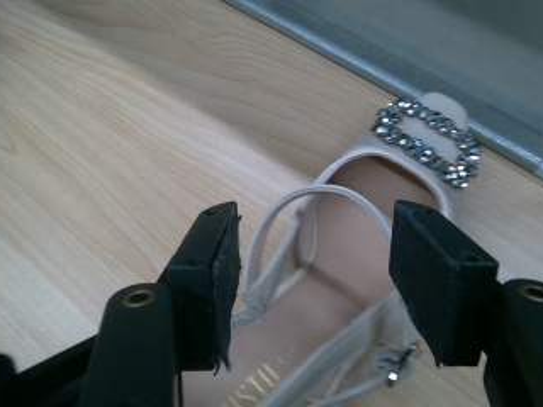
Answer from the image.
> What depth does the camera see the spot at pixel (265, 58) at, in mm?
approx. 263 millimeters
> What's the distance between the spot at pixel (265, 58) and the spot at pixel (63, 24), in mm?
approx. 163 millimeters
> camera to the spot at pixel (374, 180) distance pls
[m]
approx. 0.206 meters
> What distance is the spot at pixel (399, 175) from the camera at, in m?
approx. 0.202 meters
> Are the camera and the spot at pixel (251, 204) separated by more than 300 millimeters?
no
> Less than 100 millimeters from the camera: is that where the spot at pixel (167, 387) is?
yes
